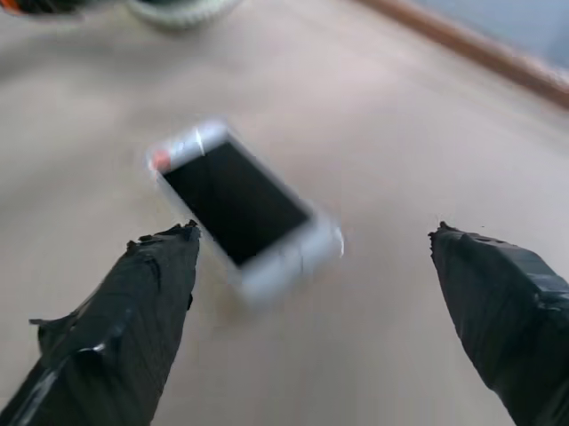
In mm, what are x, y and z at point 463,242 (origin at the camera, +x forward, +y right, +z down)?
(86, 46, 8)

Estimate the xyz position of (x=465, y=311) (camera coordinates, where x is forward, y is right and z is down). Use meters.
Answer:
(0.081, 0.044, 0.023)

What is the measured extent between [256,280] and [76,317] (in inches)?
3.76

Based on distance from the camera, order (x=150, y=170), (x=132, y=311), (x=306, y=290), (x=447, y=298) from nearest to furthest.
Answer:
(x=132, y=311), (x=447, y=298), (x=306, y=290), (x=150, y=170)

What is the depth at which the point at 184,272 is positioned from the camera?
89 mm

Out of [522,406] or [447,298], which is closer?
[522,406]

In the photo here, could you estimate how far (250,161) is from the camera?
7.73 inches

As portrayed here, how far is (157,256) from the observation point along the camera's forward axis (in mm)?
75

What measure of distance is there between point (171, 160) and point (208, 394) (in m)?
0.130

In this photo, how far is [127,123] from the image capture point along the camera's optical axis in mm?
223

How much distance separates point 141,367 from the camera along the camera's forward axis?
0.213 ft

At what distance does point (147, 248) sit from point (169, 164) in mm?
131

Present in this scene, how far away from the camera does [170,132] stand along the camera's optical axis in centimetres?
21.4

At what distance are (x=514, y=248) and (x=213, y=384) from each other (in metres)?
0.103

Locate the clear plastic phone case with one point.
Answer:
(297,263)

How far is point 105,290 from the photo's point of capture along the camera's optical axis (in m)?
0.065

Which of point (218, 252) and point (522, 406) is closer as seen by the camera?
point (522, 406)

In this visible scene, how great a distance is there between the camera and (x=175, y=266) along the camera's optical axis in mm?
82
